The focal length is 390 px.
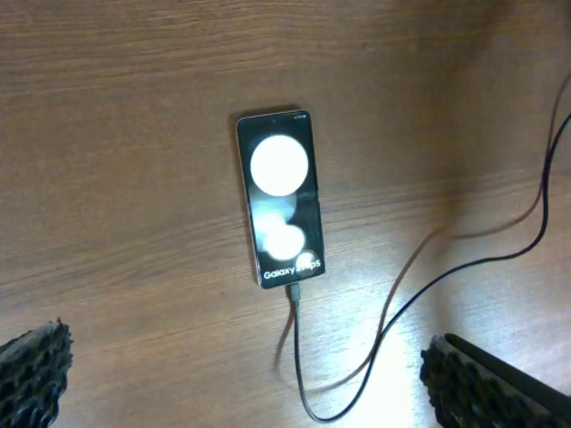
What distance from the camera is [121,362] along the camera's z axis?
34.8cm

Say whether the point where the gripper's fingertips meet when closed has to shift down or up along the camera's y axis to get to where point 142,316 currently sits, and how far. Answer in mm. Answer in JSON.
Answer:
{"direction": "down", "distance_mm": 61}

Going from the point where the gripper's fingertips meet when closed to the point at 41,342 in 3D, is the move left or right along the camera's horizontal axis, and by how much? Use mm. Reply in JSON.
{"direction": "left", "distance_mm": 44}

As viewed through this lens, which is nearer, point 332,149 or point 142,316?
point 142,316

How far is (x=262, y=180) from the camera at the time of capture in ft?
1.17

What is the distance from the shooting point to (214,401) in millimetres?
386

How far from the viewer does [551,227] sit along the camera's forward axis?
0.50 meters

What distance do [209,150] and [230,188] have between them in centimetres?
3.9

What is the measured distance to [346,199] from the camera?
1.300 feet

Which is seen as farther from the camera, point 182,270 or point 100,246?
point 182,270

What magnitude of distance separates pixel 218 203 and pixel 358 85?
0.18 meters

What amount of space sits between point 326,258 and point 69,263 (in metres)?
0.24

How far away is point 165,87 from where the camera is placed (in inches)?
12.66

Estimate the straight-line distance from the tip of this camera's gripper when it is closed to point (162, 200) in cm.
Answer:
26.5

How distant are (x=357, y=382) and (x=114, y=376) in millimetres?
260

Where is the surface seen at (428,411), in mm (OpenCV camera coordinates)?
(175, 243, 485)

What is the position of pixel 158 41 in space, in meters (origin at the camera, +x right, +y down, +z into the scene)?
(-0.106, -0.144, 0.313)

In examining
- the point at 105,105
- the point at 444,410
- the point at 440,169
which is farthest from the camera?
the point at 440,169

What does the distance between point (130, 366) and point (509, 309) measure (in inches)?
17.71

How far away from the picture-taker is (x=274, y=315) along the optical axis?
392mm

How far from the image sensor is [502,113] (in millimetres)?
442

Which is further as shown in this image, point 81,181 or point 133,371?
point 133,371

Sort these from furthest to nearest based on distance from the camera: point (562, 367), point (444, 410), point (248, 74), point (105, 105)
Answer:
point (562, 367) → point (248, 74) → point (105, 105) → point (444, 410)

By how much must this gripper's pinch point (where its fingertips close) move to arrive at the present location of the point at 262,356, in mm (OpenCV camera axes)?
(-16, 112, 301)

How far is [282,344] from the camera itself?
0.40 meters

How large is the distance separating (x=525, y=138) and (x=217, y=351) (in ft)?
1.36

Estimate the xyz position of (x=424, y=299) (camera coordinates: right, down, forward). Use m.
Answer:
(0.157, 0.097, 0.451)
